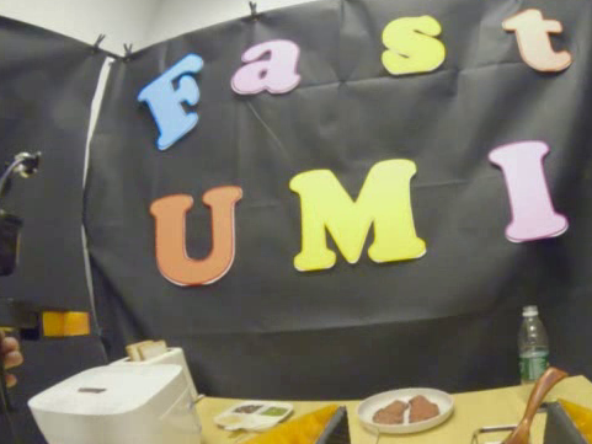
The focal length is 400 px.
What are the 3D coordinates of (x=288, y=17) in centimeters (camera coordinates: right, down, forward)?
(-9.6, -80.3, 123.0)

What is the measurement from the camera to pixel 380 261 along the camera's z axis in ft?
3.320

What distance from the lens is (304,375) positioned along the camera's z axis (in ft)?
3.303

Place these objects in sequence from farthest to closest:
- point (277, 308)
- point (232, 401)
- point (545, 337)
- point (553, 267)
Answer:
point (277, 308), point (232, 401), point (553, 267), point (545, 337)

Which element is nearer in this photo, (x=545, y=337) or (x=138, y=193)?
(x=545, y=337)

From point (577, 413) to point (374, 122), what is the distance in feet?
3.532

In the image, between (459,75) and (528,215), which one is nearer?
(528,215)

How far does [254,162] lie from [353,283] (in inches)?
19.54

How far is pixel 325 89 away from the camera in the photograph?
1151 mm

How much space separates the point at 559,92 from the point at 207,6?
1374 mm

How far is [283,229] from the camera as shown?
3.651 feet

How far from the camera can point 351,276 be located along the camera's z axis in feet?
3.377

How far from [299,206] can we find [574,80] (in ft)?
2.986

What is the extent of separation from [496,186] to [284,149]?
24.07 inches

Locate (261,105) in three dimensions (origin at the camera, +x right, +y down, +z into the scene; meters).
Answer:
(-0.130, -0.409, 1.203)

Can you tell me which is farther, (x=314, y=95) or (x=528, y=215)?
(x=314, y=95)

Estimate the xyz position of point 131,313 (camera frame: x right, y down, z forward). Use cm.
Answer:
(-55.5, 30.0, 116.6)

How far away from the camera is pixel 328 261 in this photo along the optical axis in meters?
1.059

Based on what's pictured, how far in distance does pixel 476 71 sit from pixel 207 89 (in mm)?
864

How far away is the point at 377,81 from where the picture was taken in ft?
3.612

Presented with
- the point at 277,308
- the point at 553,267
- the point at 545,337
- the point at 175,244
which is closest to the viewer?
the point at 545,337

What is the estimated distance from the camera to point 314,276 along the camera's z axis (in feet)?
3.477

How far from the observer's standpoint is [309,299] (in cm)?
104.8
